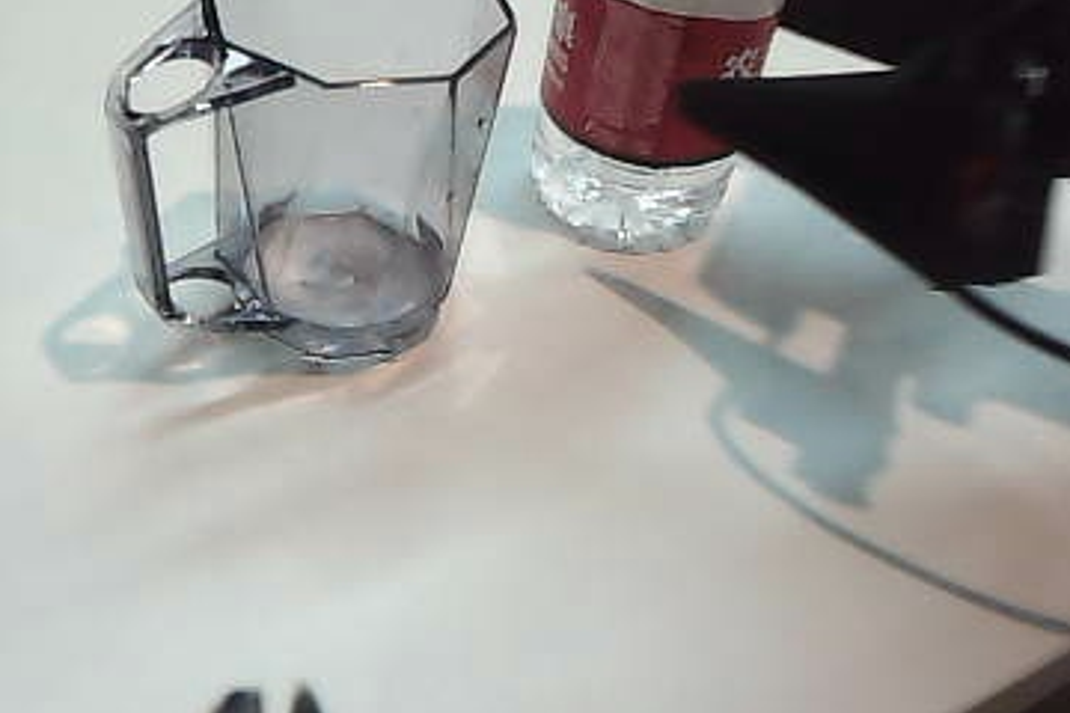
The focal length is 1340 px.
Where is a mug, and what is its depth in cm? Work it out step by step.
Position in the image: (349, 46)
Edge pixels: (113, 78), (478, 178)
Span in the image = sqrt((478 - 113)**2 + (178 - 78)**2) = 378 px
Physical span ~ 9.8 cm
Depth = focal length * physical span / span in the image = 1340 * 9.8 / 378 = 34.7 cm
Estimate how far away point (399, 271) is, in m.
0.372
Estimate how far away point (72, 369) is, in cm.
38.0
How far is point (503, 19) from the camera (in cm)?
33.8
